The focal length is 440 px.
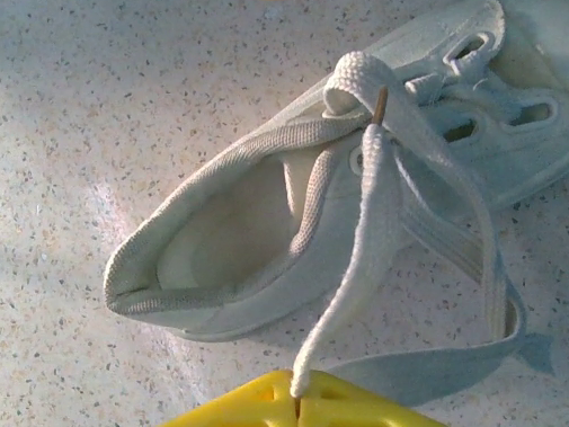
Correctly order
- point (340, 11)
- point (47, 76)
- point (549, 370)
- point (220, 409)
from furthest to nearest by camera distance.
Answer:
1. point (47, 76)
2. point (340, 11)
3. point (549, 370)
4. point (220, 409)

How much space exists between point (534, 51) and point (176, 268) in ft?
0.546

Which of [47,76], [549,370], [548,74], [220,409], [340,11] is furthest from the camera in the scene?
[47,76]

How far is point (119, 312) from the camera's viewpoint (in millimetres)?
154

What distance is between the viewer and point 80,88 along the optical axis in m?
0.267

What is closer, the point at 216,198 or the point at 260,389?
the point at 260,389

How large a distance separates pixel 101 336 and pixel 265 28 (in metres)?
0.197

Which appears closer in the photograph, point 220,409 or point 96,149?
point 220,409

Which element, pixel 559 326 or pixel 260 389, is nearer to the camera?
pixel 260 389

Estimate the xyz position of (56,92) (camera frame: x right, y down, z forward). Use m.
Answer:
(-0.137, -0.073, 0.270)

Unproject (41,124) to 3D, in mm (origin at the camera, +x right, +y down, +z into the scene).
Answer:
(-147, -54, 269)

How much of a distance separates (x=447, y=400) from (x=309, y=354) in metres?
0.166

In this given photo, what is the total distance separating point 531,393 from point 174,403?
0.605ft

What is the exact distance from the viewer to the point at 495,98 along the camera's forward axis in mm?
163

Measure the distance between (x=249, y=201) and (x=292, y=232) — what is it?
0.073 feet

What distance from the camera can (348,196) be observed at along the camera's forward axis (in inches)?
5.97

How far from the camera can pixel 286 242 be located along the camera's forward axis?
17.5cm

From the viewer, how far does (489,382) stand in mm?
211

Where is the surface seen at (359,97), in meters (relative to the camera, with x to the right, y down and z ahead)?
(0.023, -0.034, 0.132)

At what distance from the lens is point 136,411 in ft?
0.794

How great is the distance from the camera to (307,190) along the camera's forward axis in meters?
0.151

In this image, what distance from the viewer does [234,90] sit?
0.249 meters

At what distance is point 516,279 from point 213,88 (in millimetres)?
190
